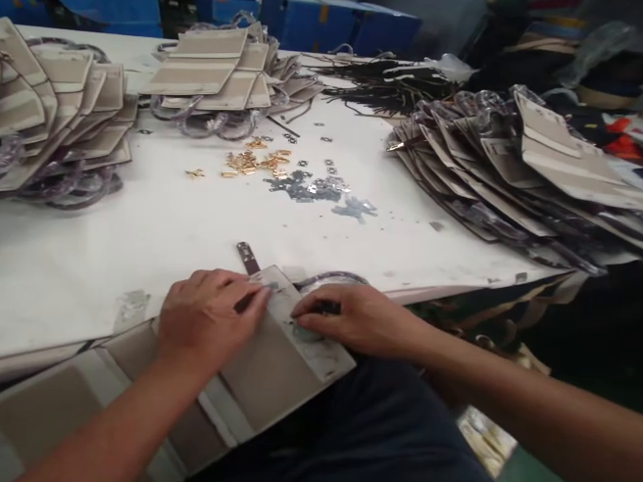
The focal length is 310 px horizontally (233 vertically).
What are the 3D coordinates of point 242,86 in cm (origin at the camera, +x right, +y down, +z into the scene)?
(-17.6, -45.7, 60.6)

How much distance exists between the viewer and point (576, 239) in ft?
1.989

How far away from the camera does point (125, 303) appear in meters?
0.364

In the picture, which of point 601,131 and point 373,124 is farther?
point 601,131

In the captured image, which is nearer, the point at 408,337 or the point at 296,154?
the point at 408,337

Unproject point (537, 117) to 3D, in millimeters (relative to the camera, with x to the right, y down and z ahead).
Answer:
(479, -373, 690)

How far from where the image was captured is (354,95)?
1.038 meters

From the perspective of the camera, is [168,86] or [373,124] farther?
[373,124]

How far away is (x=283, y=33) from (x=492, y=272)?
230.9 cm

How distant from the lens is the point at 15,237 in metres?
0.381

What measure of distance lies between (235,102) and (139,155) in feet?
0.820

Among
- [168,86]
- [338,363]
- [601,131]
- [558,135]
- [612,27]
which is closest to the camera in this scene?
[338,363]

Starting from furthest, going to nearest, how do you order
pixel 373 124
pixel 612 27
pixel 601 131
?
pixel 612 27 → pixel 601 131 → pixel 373 124

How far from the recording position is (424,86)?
3.890ft

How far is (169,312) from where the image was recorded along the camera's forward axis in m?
0.331

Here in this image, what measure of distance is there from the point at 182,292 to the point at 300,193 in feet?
1.060

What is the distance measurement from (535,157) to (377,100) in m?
0.643

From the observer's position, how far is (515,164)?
25.99 inches

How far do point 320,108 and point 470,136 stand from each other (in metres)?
0.447

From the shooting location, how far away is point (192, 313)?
313 mm

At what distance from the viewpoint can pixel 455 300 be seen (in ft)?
4.766

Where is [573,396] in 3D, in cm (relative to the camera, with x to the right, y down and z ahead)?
(18.7, 15.1, 28.6)

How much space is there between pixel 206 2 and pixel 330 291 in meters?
4.720
